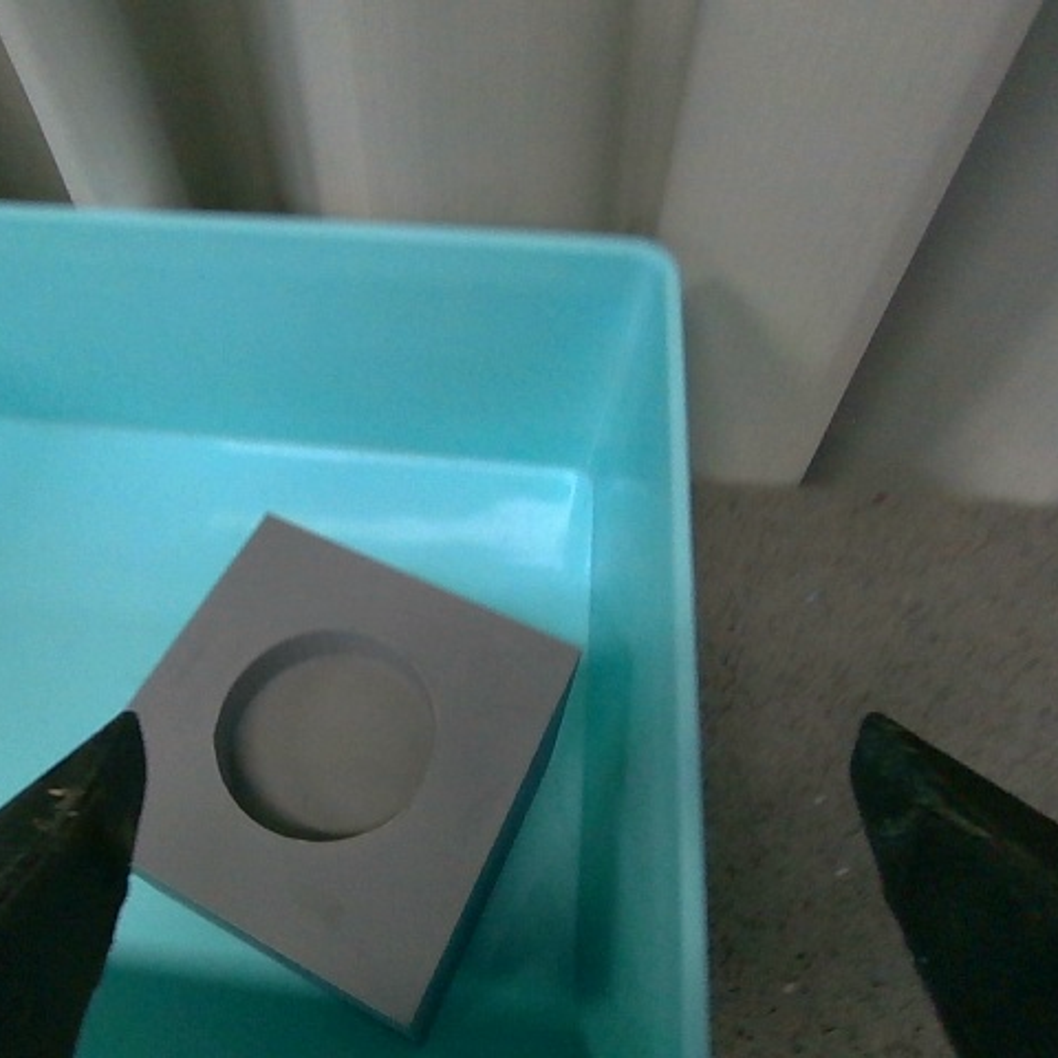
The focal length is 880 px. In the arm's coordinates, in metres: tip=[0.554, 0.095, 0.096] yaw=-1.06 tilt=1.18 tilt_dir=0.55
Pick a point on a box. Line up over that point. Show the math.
Box: pixel (3, 428)
Where the gripper would land: (486, 1008)
Error right in the image ≈ -0.190 m
Error up in the image ≈ 0.212 m
Image right, in the arm's axes = (cos(yaw), sin(yaw)) = (cos(-1.06), sin(-1.06)) = (0.489, -0.872)
Image up, in the arm's axes = (-sin(yaw), cos(yaw)) = (0.872, 0.489)
Move = error right × image right + error up × image up = -0.190 × (0.489, -0.872) + 0.212 × (0.872, 0.489) = (0.092, 0.269) m
Goal = tip + move = (0.554, 0.095) + (0.092, 0.269) = (0.646, 0.364) m
Distance to move = √(0.092² + 0.269²) = 0.284 m
Lined up before moving (within 0.02 m)? 0.284 ≥ 0.02, so no
